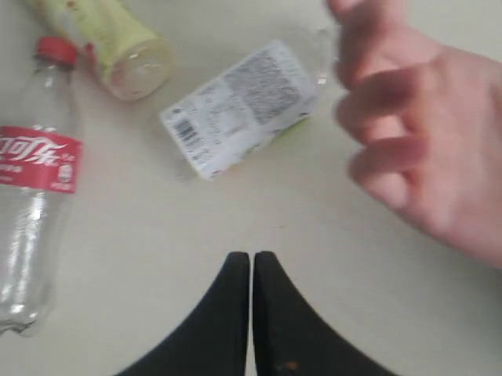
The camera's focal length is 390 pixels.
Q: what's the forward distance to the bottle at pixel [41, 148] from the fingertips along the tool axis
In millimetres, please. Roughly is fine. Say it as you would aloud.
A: One hundred eighty-eight millimetres
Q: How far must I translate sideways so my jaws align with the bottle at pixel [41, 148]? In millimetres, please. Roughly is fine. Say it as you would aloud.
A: One hundred fifty-eight millimetres left
